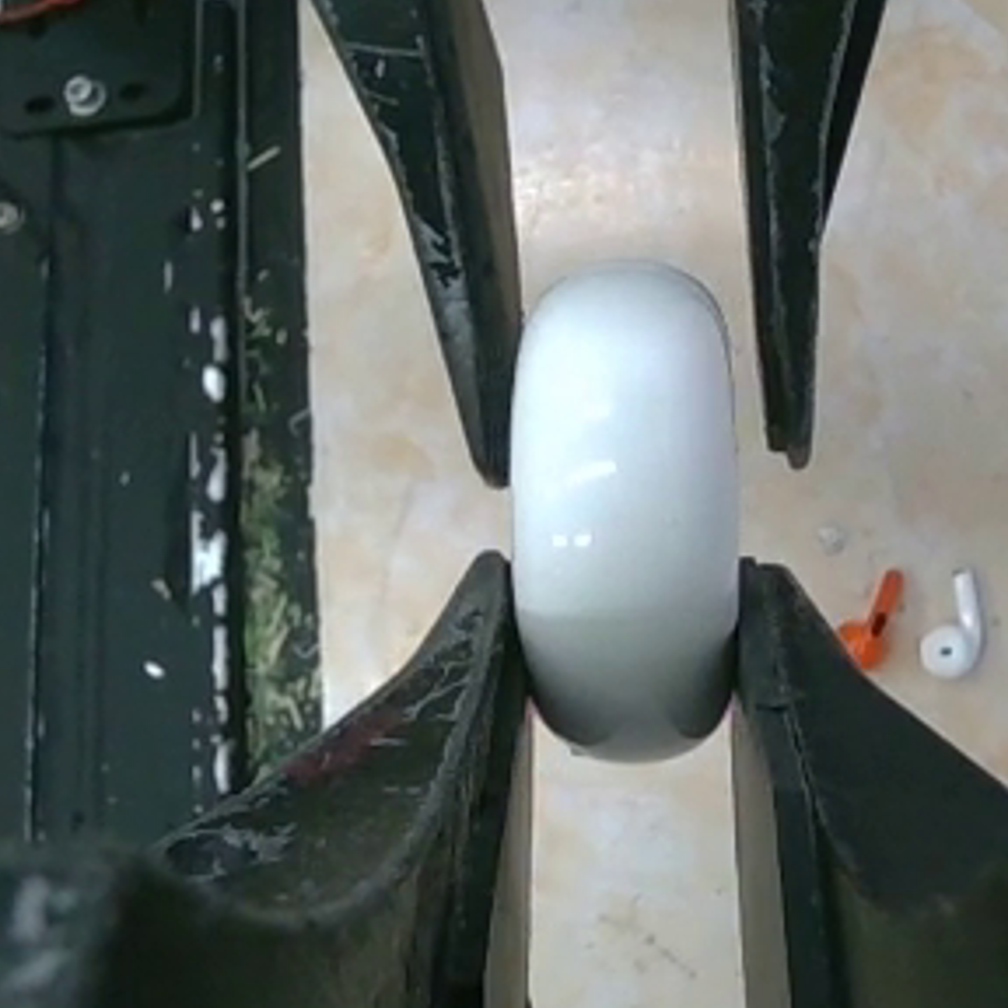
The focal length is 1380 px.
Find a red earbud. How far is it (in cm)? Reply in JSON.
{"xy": [869, 617], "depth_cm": 40.9}
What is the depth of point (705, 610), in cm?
12.7
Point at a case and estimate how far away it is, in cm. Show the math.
Position in the image: (628, 505)
Edge pixels: (624, 264), (624, 761)
Size in the image = 761 − 264 = 497 px
Real size ≈ 4.7 cm
Distance from the camera = focal length × real size / size in the image = 1380 × 4.7 / 497 = 13.1 cm
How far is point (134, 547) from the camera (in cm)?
44.5
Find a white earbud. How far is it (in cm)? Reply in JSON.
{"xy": [957, 638], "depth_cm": 40.3}
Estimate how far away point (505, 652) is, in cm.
12.0
